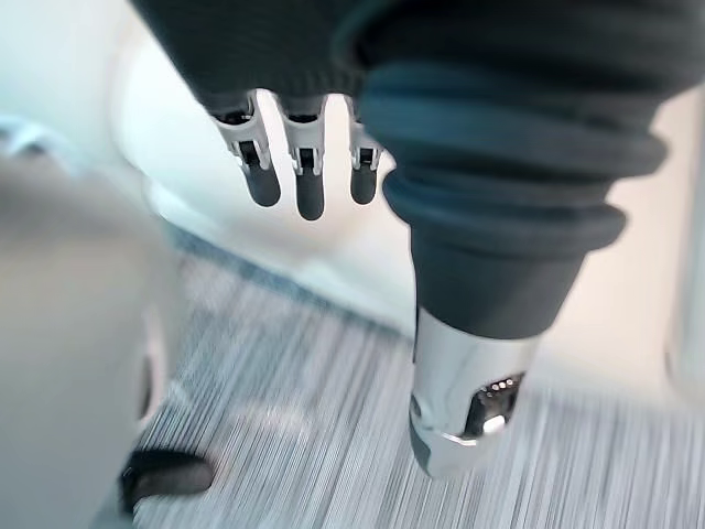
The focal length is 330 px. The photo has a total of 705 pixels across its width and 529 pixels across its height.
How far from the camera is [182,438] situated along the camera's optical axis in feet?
1.66

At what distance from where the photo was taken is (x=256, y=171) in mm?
151

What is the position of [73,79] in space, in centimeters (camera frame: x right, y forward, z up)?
(-20.3, 23.6, 13.5)

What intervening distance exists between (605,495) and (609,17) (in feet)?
3.63

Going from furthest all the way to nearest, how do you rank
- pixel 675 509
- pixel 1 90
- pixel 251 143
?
1. pixel 675 509
2. pixel 1 90
3. pixel 251 143

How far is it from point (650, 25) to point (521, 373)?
0.185 feet

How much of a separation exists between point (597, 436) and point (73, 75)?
3.609 feet

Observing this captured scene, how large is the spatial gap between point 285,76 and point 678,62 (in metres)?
0.06

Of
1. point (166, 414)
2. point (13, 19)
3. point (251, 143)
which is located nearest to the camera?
point (251, 143)

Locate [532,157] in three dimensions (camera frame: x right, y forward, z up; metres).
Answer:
(0.023, 0.046, 0.016)

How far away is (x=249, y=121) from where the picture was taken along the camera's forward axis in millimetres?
125

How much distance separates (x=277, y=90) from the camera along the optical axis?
0.07m

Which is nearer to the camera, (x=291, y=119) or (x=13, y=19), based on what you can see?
(x=291, y=119)

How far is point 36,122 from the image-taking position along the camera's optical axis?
0.29 meters

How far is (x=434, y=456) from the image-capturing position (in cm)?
8.2

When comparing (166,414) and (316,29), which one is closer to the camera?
(316,29)

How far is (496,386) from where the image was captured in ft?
0.22

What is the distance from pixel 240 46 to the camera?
5.8 cm

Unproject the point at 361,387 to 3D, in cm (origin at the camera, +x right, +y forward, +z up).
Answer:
(0.1, 62.0, -21.4)

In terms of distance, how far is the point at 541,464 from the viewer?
736 mm

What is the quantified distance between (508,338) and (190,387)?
1.859ft

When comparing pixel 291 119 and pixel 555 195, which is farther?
pixel 291 119

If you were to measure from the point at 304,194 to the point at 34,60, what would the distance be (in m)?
0.22
